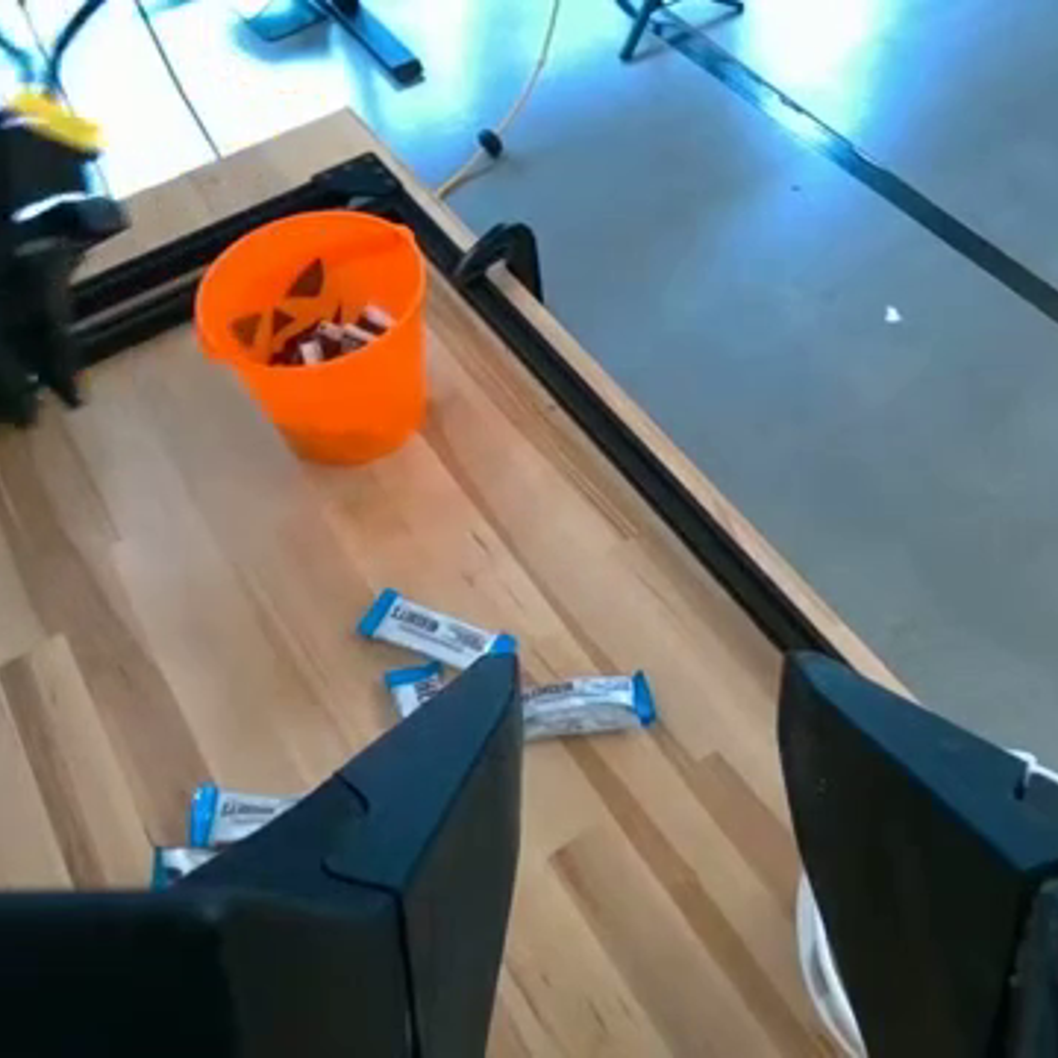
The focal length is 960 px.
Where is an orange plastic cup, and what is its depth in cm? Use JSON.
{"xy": [342, 407], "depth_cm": 61.4}
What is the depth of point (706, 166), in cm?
223.1
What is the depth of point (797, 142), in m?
2.265
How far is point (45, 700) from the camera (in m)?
0.581
